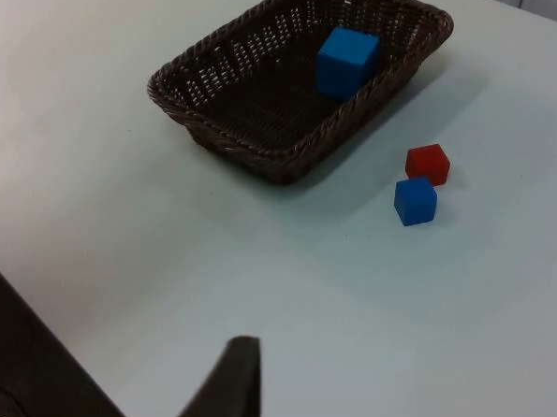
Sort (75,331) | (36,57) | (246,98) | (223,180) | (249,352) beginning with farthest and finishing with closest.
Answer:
(36,57) > (246,98) > (223,180) > (75,331) > (249,352)

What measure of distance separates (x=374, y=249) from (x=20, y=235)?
32.2 centimetres

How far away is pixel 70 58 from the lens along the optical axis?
729 millimetres

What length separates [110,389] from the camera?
41.6 cm

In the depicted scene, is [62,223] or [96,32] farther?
[96,32]

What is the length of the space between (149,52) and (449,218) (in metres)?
0.435

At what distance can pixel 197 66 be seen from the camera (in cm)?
60.0

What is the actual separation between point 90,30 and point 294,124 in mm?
353

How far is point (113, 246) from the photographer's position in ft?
1.678

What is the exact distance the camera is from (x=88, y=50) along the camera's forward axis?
74.1cm

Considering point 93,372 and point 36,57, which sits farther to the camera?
point 36,57

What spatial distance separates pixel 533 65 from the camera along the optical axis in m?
0.667

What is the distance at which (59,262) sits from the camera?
50.2cm

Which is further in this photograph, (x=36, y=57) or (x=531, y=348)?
(x=36, y=57)

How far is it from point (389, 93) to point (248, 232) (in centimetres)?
21.9

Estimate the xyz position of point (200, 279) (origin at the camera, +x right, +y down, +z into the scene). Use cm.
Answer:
(-6.6, 6.0, 48.1)

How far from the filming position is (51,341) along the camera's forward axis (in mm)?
446

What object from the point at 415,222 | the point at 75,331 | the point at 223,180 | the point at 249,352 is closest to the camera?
the point at 249,352

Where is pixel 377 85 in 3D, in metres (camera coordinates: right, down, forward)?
(0.094, -0.117, 0.549)

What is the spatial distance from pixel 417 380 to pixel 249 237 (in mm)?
188

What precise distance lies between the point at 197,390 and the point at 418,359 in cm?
16.4

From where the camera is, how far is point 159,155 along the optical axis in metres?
0.593

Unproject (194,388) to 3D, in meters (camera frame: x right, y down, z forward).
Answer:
(-0.061, 0.131, 0.413)
